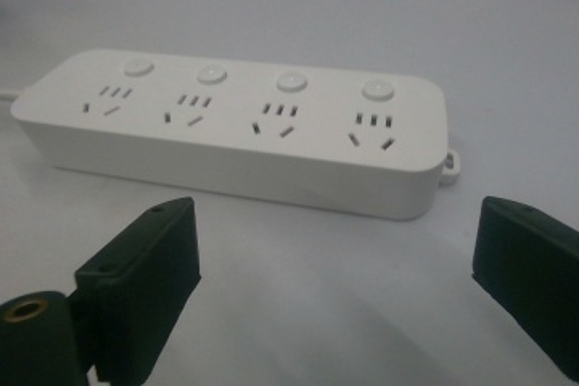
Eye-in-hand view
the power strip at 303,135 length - 218 mm.
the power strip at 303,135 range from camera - 146 mm.
